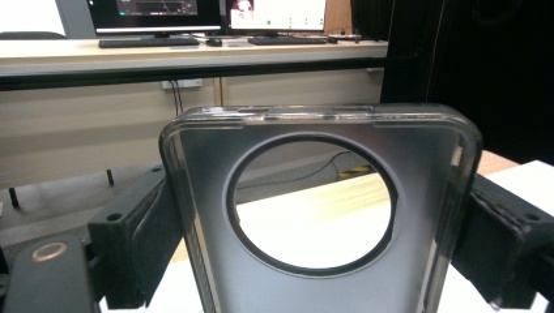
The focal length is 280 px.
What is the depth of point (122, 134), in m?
1.23
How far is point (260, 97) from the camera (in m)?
1.51
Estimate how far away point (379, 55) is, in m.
1.30
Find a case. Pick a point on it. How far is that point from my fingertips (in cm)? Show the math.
Where the fingertips would meet: at (301, 175), depth ≈ 11.4 cm
Case: at (416, 140), depth ≈ 7.0 cm
Ahead = object depth - fingertip depth = 7.0 - 11.4 = -4.4 cm
Right of the fingertips ≈ 2.5 cm
Down from the fingertips ≈ -1.1 cm
Total distance = √(ahead² + right² + down²) = √((-4.4)² + 2.5² + (-1.1)²) = 5.2 cm
